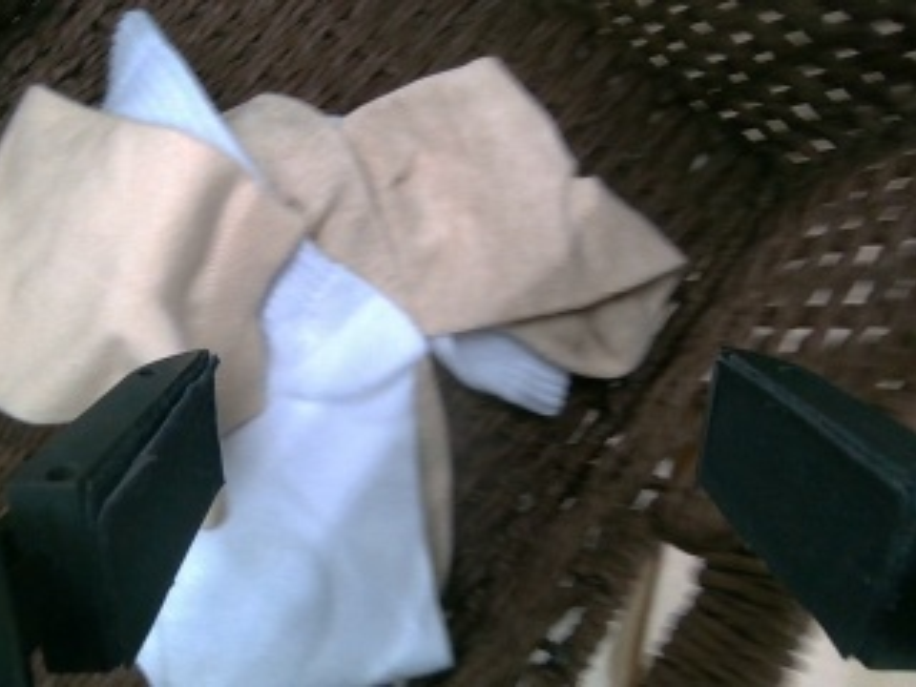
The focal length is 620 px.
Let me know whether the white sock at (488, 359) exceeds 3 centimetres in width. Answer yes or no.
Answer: no
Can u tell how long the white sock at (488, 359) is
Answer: about 5 centimetres
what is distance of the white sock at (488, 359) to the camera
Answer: about 20 centimetres
